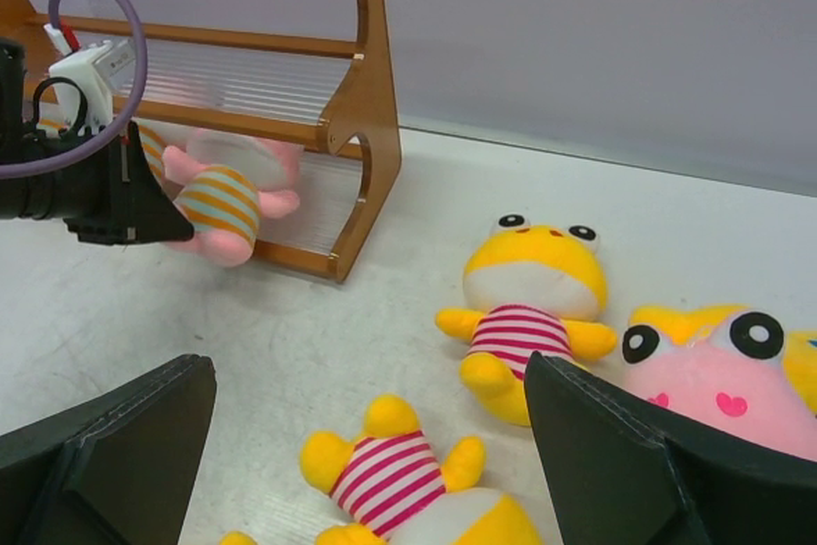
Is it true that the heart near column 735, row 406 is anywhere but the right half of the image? no
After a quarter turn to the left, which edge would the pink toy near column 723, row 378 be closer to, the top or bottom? top
